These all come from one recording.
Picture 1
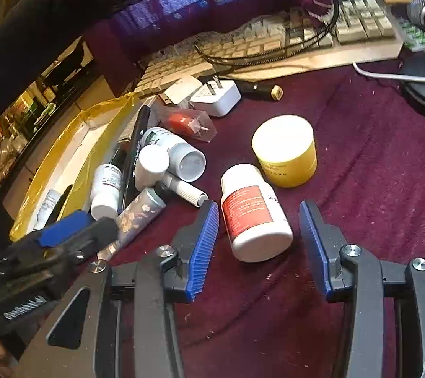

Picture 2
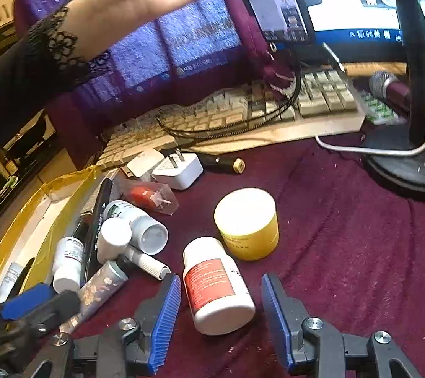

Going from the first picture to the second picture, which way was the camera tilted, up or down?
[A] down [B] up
B
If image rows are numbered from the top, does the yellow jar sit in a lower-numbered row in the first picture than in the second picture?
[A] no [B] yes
B
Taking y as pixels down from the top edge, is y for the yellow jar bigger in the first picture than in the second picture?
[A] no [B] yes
A
